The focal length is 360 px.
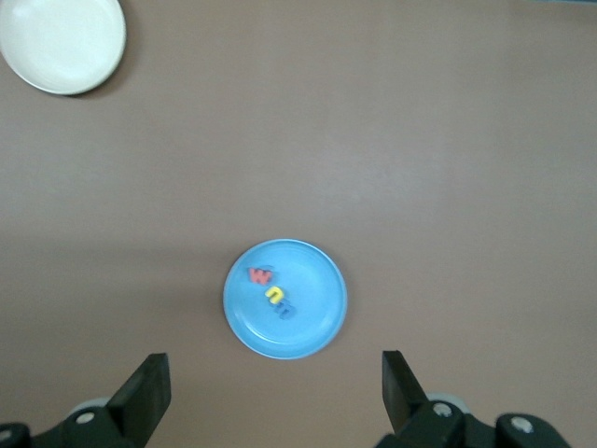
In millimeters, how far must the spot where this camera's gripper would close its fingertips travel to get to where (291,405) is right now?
516

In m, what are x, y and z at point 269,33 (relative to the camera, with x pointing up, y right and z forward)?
(0.313, -0.051, 0.584)

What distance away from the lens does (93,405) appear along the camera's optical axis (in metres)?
0.109

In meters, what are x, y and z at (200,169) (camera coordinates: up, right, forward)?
(0.092, -0.166, 0.595)

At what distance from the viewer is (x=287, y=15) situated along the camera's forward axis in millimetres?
583

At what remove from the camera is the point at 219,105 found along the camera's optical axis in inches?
23.23

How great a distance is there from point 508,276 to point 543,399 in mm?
224

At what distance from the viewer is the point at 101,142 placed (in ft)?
1.943

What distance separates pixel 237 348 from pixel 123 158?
1.215ft

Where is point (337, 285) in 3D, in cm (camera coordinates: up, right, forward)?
(-9.8, 6.0, 59.2)

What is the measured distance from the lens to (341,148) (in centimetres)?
59.4

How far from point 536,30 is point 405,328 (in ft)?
1.757

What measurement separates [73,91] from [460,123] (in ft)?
2.065

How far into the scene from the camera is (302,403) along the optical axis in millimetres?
616

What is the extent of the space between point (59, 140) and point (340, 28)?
0.499m

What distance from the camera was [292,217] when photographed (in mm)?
600

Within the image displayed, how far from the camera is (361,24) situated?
584mm

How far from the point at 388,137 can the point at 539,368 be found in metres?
0.471

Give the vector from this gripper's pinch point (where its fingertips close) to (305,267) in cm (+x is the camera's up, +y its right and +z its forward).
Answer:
(-1.0, 1.9, 43.4)

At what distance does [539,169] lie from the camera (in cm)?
59.6

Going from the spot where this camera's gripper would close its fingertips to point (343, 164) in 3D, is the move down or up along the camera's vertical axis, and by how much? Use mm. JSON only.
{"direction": "up", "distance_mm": 160}

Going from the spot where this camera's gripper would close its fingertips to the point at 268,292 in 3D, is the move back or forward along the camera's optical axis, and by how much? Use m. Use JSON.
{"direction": "forward", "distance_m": 0.432}
